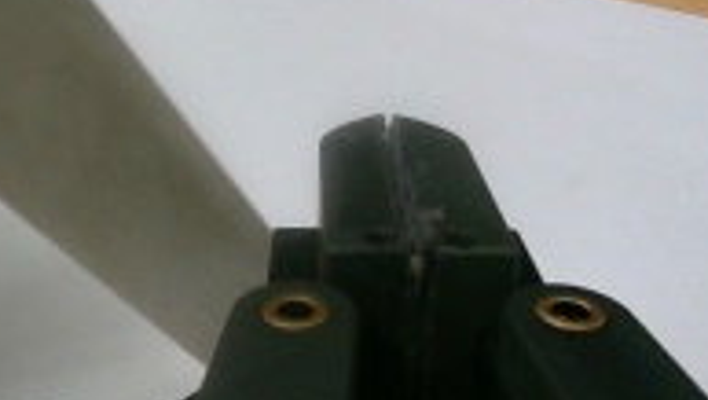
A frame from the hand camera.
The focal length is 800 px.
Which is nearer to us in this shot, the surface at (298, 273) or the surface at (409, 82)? surface at (298, 273)
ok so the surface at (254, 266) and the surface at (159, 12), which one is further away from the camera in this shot surface at (159, 12)
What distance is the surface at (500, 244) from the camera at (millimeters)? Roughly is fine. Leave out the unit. 83
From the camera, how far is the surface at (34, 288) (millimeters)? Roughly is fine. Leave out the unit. 281
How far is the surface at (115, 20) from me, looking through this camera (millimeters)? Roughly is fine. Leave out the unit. 420
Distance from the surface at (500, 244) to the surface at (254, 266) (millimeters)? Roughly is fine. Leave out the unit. 46
